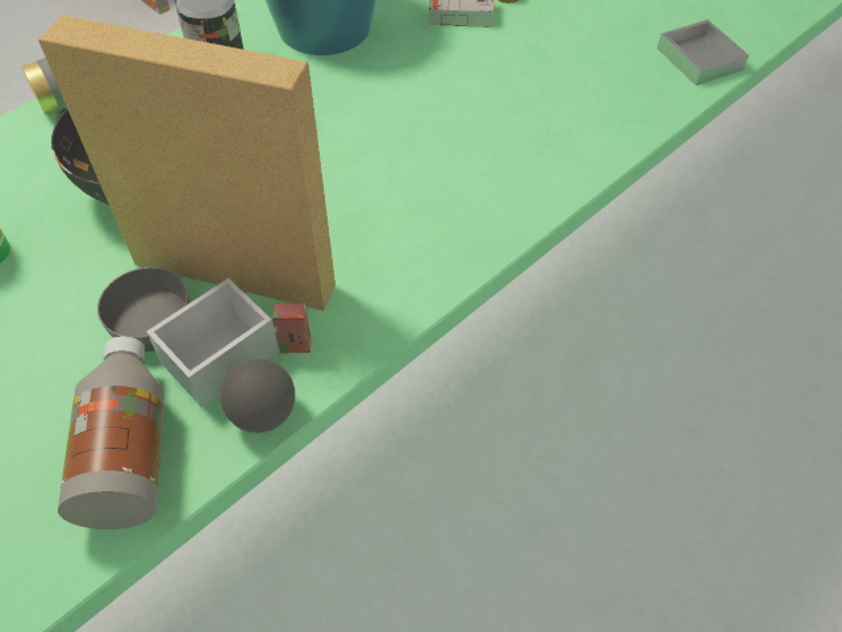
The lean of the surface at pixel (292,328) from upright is 0 degrees.
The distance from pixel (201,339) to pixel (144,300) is 0.07 metres.
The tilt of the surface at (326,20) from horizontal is 79 degrees.
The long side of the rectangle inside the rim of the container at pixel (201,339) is 0.07 metres.
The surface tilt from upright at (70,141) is 18 degrees.
